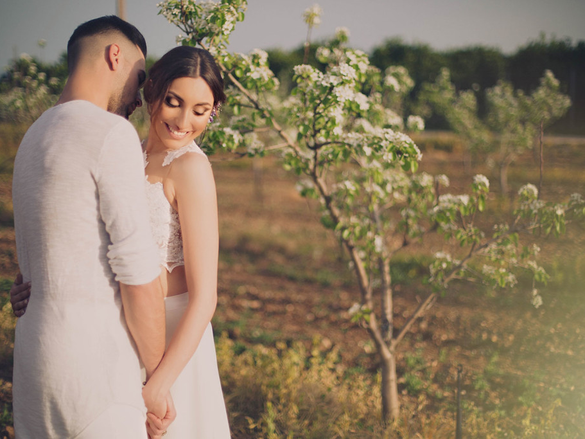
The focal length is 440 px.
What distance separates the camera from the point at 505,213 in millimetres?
10612

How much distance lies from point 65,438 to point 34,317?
0.33 meters

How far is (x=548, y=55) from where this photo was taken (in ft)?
69.6

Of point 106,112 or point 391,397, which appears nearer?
point 106,112

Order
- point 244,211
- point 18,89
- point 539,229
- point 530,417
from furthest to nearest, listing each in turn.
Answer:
1. point 244,211
2. point 18,89
3. point 530,417
4. point 539,229

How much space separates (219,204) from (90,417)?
1072 cm

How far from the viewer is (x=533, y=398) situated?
405cm

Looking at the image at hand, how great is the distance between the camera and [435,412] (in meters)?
3.89

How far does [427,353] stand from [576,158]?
45.6 feet

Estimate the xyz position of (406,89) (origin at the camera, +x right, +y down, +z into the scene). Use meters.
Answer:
(1.10, -1.26, 4.25)

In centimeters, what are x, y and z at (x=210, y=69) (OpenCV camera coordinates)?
(-27, -49, 143)

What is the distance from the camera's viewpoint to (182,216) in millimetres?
1314

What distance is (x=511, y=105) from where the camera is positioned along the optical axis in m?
11.2

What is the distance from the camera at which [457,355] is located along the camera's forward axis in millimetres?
5052

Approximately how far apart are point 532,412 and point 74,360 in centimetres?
399

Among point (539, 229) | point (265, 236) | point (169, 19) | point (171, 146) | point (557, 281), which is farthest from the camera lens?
point (265, 236)

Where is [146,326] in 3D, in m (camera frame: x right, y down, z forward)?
(-0.40, 0.29, 1.20)

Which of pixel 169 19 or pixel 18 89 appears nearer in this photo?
pixel 169 19

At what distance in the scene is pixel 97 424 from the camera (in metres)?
1.15

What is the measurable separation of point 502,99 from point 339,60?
1022 cm

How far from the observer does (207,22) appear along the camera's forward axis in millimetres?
2210

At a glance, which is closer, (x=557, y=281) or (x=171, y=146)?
(x=171, y=146)

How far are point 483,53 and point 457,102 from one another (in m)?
18.0
